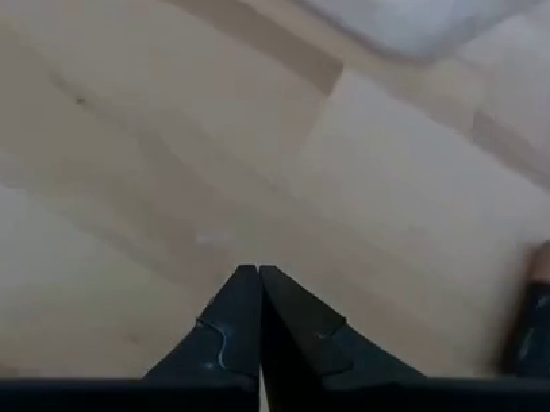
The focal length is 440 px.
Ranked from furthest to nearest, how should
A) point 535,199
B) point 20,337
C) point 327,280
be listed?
point 535,199, point 327,280, point 20,337

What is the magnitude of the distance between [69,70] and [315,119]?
0.264 feet

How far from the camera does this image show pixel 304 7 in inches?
6.06

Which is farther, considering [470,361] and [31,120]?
[470,361]

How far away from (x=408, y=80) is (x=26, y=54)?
12.7 centimetres

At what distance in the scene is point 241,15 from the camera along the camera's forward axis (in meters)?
0.15

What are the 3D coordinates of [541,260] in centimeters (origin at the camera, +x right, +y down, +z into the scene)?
(8.8, 1.8, 15.8)

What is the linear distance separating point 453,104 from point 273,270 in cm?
10.1

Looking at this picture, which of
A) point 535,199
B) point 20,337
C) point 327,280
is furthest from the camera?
point 535,199

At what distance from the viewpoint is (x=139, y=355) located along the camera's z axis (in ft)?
0.40

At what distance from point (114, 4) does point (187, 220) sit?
7.5cm

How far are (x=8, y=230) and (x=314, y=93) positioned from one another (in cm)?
10.5

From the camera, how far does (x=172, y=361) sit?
0.195 ft

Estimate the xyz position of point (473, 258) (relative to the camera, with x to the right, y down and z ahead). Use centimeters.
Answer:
(6.5, 1.7, 15.4)

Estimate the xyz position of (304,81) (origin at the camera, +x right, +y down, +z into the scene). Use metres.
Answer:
(0.009, -0.042, 0.149)

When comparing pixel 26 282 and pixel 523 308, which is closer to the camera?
pixel 26 282

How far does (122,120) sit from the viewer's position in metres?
0.13

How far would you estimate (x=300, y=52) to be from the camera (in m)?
0.15

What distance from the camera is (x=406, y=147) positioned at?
154mm

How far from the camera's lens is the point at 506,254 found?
0.16m

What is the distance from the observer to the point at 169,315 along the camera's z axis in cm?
12.7

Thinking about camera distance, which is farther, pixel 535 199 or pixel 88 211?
pixel 535 199

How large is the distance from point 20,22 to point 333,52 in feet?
0.34
